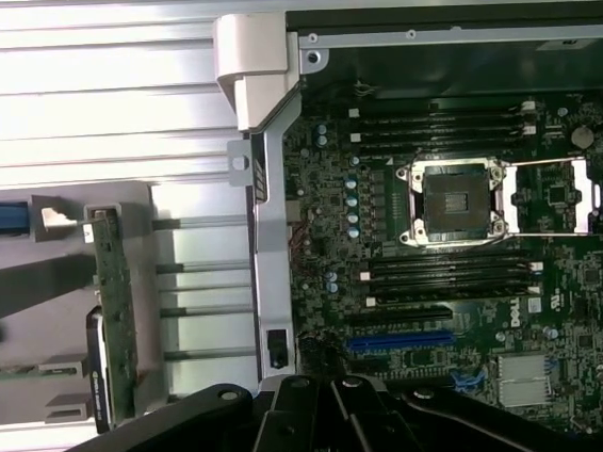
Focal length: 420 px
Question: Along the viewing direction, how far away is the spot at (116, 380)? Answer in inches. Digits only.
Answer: 12

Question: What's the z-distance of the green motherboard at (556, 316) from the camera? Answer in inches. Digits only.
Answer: 15

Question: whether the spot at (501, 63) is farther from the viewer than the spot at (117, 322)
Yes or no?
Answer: no

